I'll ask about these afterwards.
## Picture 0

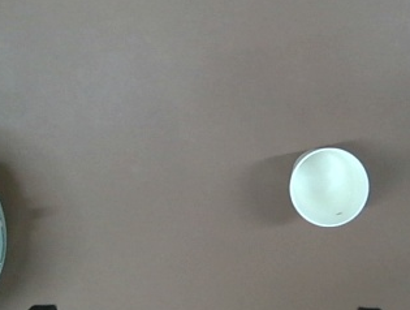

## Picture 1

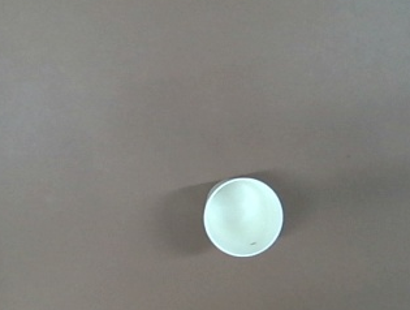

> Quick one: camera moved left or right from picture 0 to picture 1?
right
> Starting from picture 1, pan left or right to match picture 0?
left
